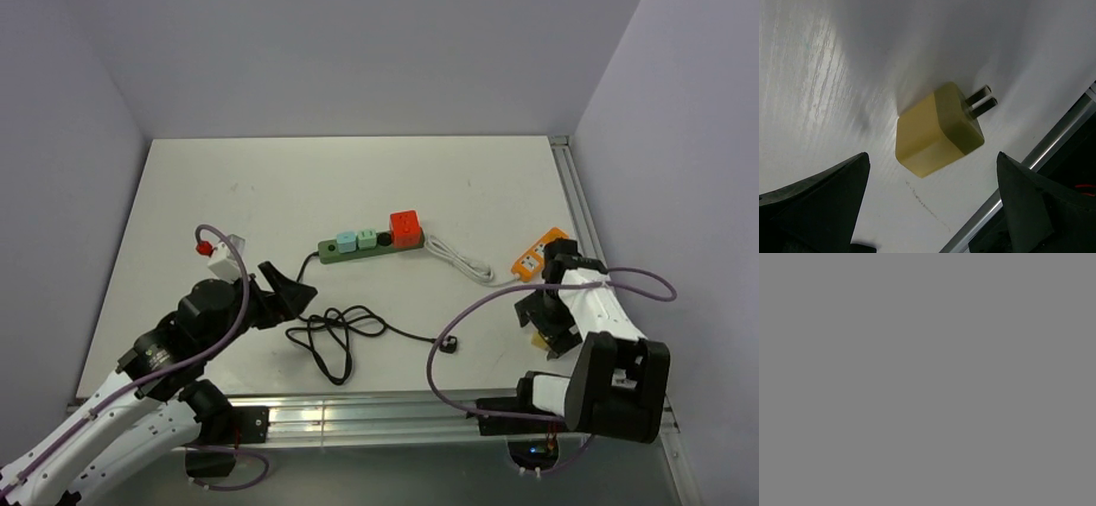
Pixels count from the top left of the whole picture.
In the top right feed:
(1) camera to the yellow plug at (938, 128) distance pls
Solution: 11.5 centimetres.
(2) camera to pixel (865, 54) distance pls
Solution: 13.0 centimetres.
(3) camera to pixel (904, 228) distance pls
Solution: 23.8 centimetres.
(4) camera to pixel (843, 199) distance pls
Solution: 11.5 centimetres.
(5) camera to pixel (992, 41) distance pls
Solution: 13.2 centimetres.
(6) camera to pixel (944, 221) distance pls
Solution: 23.9 centimetres.
